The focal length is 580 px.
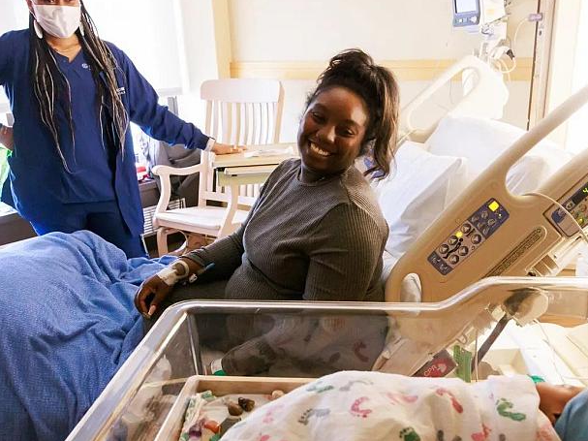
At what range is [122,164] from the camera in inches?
84.0

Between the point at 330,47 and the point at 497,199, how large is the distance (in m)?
2.46

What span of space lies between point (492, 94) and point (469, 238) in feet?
4.13

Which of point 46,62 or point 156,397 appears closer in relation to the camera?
point 156,397

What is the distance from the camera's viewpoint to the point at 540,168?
1456 mm

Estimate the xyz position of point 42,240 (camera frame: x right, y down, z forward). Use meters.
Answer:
(-0.75, 0.06, 1.74)

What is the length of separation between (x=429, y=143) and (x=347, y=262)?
105 centimetres

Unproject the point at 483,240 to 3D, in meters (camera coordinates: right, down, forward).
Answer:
(0.40, 0.04, 1.23)

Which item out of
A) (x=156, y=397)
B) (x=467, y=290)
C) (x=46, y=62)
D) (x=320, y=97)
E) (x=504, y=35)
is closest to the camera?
(x=156, y=397)

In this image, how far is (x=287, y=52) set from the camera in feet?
11.7

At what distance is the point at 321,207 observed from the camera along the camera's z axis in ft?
4.26

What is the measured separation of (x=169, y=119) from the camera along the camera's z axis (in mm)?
2332

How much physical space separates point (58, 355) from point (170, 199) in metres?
2.07

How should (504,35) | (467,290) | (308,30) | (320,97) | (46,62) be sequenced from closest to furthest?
(467,290) < (320,97) < (46,62) < (504,35) < (308,30)

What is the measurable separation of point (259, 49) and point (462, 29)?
1246 millimetres

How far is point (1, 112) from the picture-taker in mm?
3169

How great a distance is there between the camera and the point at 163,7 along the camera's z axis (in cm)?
364

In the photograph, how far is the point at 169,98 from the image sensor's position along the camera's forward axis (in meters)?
3.87

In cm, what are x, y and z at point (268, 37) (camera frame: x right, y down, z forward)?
(-15, -111, 360)

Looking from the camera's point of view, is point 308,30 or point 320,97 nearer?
point 320,97

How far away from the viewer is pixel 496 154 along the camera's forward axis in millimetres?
1766

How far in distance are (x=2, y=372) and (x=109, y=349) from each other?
250 mm
